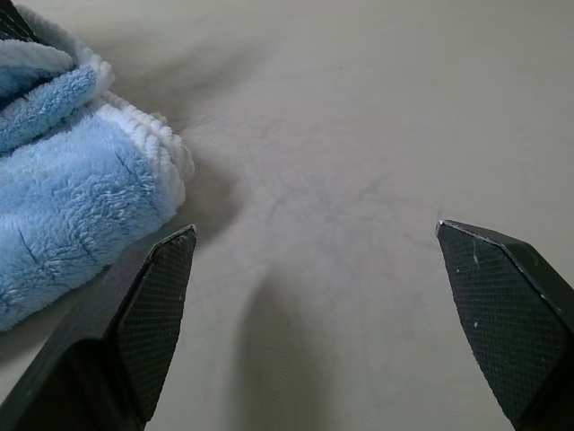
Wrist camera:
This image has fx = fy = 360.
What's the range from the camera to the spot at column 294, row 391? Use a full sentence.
The estimated depth of the spot at column 294, row 391 from the camera is 9.3 cm.

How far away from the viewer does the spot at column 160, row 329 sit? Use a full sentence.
The camera is separated from the spot at column 160, row 329 by 7.4 cm.

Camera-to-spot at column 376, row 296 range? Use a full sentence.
In camera coordinates, the spot at column 376, row 296 has a depth of 10.9 cm.

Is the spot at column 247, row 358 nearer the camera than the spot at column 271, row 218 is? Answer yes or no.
Yes

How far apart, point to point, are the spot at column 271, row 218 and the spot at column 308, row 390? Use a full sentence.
The distance from the spot at column 271, row 218 to the spot at column 308, row 390 is 6.0 cm.

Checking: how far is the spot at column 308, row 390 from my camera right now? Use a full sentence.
Seen from the camera, the spot at column 308, row 390 lies at a depth of 9.3 cm.

